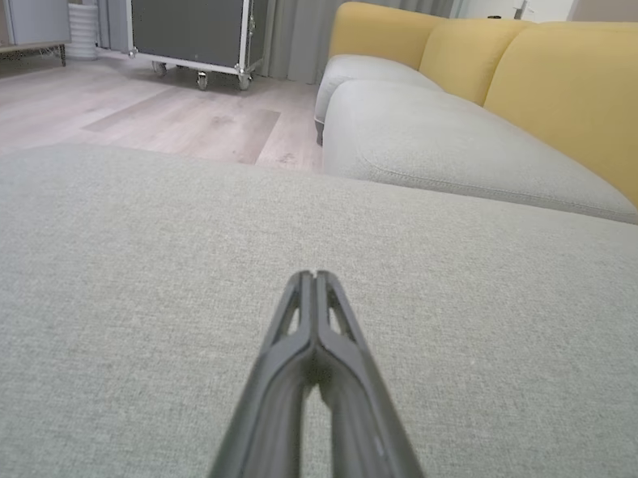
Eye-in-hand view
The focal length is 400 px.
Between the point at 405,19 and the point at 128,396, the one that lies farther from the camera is the point at 405,19.
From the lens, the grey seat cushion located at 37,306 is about 21.0cm away.
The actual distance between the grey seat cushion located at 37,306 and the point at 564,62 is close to 135.8cm.
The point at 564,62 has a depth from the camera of 112.3cm.
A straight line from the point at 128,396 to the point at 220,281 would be 9.0cm long.
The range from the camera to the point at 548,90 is 116.8cm.
